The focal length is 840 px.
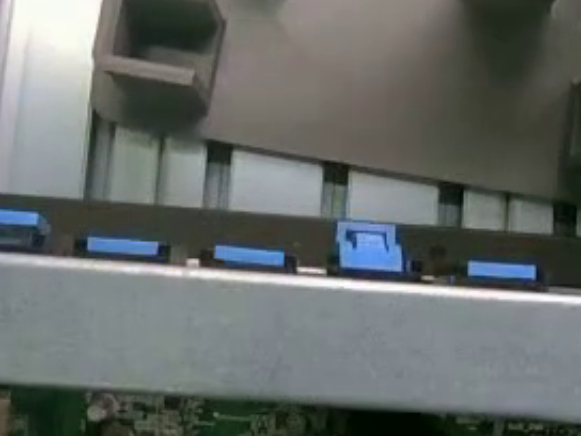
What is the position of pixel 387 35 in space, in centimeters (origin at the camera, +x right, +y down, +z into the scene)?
(3.3, -6.2, 28.1)

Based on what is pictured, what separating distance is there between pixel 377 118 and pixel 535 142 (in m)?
0.055

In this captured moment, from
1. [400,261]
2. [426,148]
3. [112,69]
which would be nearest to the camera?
[400,261]

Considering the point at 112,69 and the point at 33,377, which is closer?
the point at 33,377

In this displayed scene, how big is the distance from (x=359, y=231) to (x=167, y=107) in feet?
0.453

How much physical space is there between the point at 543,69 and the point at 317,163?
0.084 m

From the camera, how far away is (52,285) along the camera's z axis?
0.113 m

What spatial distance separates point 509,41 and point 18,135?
0.168m

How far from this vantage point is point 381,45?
0.281 m

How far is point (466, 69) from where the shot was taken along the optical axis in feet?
0.922

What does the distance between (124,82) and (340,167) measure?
7.7cm

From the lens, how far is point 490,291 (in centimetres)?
11.4

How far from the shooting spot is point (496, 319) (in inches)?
4.46

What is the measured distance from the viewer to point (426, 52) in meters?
0.281

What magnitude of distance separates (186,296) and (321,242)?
15.7 centimetres

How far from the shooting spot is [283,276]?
114mm

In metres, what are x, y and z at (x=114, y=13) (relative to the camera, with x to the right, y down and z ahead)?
(-0.052, -0.060, 0.249)

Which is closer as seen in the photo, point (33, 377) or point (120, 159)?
point (33, 377)

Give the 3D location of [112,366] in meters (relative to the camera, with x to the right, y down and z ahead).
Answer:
(-0.023, 0.019, 0.113)

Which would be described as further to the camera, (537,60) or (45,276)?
(537,60)

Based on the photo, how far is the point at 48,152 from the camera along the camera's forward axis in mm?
284

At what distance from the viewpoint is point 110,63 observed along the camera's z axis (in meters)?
0.248

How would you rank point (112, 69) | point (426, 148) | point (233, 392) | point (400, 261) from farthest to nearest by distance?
point (426, 148)
point (112, 69)
point (400, 261)
point (233, 392)
